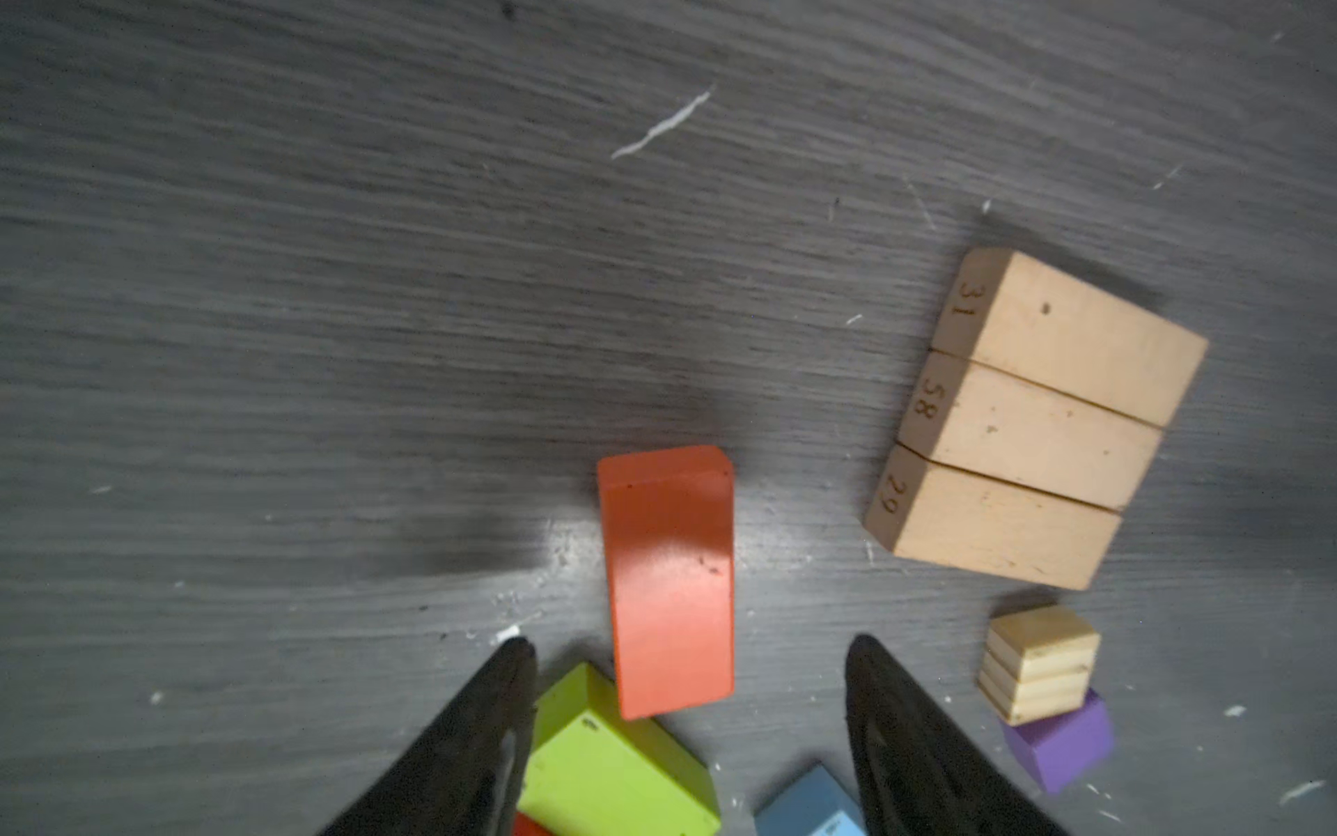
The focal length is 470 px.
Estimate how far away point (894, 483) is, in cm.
12.7
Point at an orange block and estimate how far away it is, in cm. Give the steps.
Pixel: (669, 579)
Edges: (663, 449), (687, 707)
Span in the image = √((687 - 663)² + (707 - 449)²) = 259 px
Physical span ≈ 6.2 cm
Distance = focal length × physical span / span in the image = 470 × 6.2 / 259 = 11.3 cm
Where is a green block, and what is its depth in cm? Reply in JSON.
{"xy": [615, 760], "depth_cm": 11.7}
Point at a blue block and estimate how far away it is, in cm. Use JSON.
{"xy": [810, 803], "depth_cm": 14.9}
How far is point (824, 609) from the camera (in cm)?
14.0
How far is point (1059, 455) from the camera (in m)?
0.126
